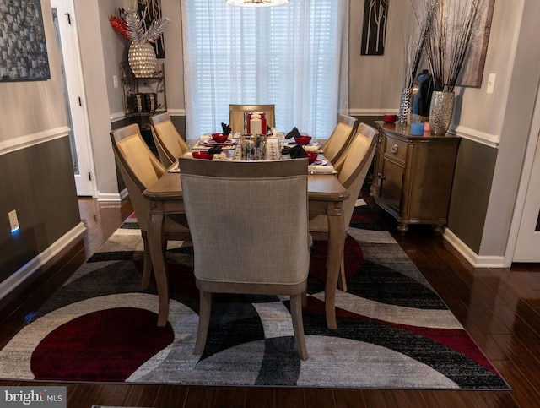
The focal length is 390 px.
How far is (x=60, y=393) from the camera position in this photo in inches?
64.7

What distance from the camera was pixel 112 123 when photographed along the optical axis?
157 inches

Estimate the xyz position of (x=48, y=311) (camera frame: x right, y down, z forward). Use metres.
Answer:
(-1.27, 0.61, 2.21)

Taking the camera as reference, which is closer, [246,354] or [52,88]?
[246,354]

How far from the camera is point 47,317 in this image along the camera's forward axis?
2156 mm

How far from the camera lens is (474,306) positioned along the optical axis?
2314 mm

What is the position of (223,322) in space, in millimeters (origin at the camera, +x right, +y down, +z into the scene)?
(-258, 650, 2127)

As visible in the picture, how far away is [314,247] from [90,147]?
2615mm

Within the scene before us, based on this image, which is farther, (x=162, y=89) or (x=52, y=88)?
(x=162, y=89)

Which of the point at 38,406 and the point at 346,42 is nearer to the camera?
the point at 38,406

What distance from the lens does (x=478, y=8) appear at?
2.71m

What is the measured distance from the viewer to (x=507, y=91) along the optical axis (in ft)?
8.06

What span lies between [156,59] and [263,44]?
122cm

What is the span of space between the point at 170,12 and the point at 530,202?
3.91 meters

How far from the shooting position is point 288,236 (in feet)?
5.13

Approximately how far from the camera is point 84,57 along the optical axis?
379 centimetres

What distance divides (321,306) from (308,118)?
2.77 metres

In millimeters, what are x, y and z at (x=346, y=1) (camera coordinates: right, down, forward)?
(822, -2181, 4164)

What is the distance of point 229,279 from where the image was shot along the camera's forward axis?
1.69 meters

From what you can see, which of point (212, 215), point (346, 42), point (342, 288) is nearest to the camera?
point (212, 215)

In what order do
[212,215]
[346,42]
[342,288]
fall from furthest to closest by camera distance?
[346,42]
[342,288]
[212,215]

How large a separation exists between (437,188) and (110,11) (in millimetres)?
3570

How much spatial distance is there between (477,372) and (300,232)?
1072 millimetres
